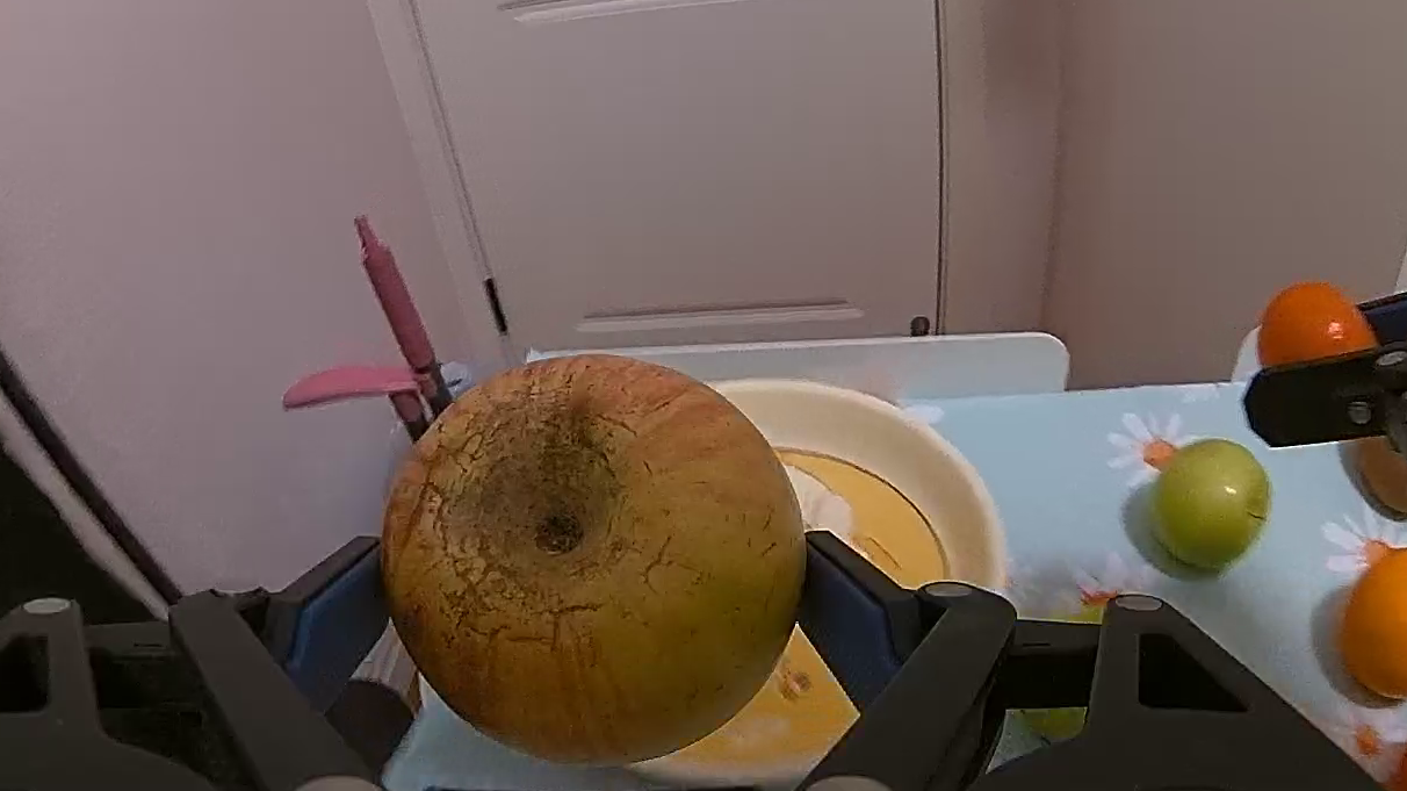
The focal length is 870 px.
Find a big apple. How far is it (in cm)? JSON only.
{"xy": [594, 560], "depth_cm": 11.9}
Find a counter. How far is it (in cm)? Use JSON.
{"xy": [1070, 455], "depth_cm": 36.4}
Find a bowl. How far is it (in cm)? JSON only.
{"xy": [943, 467], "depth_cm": 33.9}
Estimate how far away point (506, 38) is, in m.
1.213
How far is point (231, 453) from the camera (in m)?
0.885
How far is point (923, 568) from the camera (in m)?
0.327
